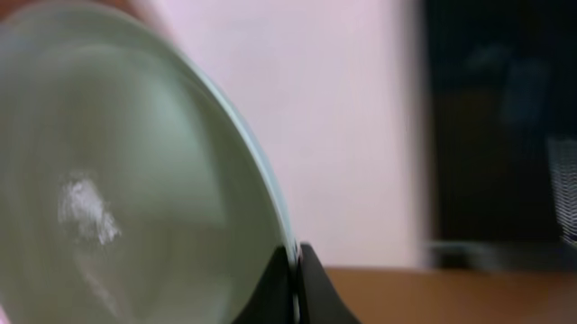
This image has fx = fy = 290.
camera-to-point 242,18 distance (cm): 42.9
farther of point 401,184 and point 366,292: point 366,292
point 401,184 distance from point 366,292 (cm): 39.1
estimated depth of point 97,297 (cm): 12.4
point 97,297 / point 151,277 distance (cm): 2.9
